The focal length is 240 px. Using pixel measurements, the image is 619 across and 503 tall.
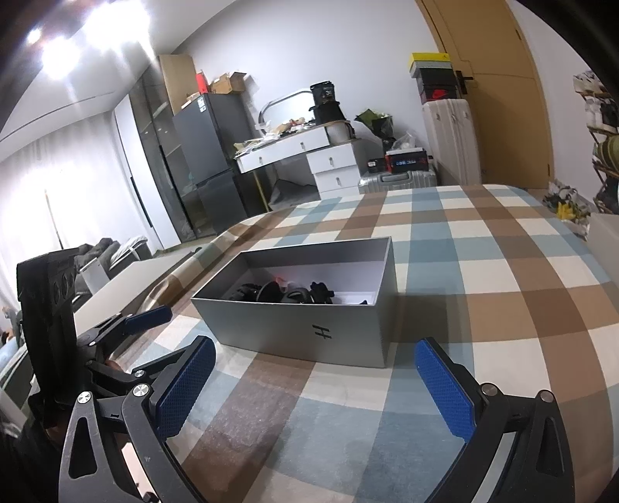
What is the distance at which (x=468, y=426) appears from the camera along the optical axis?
0.05m

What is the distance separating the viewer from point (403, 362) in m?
0.16

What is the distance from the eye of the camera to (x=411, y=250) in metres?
0.30

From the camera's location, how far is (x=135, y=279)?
0.43 metres

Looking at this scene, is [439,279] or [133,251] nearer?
[439,279]

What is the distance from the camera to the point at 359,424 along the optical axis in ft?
0.43

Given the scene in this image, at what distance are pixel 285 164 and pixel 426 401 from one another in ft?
7.50

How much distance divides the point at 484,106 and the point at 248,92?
210.0 cm

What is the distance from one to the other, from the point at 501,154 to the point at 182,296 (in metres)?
2.19

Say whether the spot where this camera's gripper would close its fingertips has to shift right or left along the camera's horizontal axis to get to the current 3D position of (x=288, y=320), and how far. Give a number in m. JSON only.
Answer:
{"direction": "left", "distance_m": 0.022}

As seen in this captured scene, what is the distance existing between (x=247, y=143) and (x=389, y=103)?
1.22 metres

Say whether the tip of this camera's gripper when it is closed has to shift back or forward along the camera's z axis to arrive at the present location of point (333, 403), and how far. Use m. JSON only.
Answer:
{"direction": "forward", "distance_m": 0.021}

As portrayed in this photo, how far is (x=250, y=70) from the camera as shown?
1629 millimetres

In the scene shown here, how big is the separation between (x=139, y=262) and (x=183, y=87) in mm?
2215

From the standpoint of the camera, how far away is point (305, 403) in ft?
0.51

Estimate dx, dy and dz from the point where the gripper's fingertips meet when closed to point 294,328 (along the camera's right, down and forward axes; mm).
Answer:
(-17, 8, 43)

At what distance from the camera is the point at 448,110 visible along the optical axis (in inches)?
39.54

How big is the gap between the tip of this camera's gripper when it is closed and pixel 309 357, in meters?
0.07

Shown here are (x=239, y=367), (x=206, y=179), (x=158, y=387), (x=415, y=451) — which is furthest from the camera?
(x=206, y=179)

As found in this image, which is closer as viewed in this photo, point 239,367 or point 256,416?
point 256,416

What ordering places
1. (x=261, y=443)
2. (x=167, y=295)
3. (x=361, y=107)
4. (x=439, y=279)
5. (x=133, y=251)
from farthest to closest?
1. (x=361, y=107)
2. (x=133, y=251)
3. (x=167, y=295)
4. (x=439, y=279)
5. (x=261, y=443)

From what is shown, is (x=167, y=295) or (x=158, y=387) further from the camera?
(x=167, y=295)

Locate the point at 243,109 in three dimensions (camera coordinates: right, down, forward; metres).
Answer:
(-0.718, -1.558, 1.879)

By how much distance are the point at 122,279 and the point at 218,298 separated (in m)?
0.50

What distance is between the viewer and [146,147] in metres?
2.01

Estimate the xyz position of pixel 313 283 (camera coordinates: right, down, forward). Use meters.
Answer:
(-0.003, 0.015, 0.246)

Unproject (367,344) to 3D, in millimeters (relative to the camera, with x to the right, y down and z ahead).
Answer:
(35, 51, 154)
